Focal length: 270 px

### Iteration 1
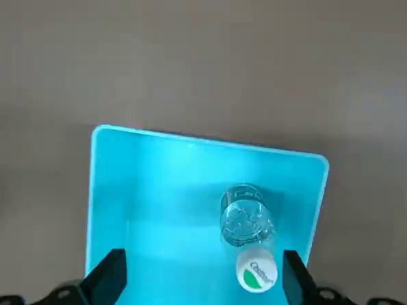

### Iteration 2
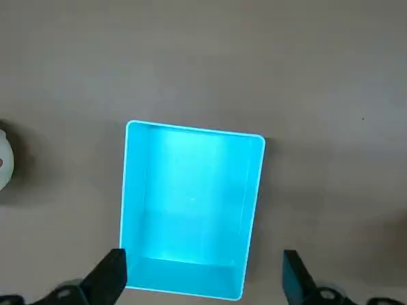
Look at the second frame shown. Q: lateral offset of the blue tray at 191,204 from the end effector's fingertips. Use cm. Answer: The left/right displacement of the blue tray at 191,204 relative to the tool tip is 6.0 cm to the left.
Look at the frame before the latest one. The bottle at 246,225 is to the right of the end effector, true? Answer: Yes
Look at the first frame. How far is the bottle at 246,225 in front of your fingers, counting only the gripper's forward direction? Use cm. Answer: The forward offset of the bottle at 246,225 from the gripper's fingertips along the tool axis is 11.7 cm.
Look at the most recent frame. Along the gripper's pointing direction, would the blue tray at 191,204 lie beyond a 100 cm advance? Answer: No
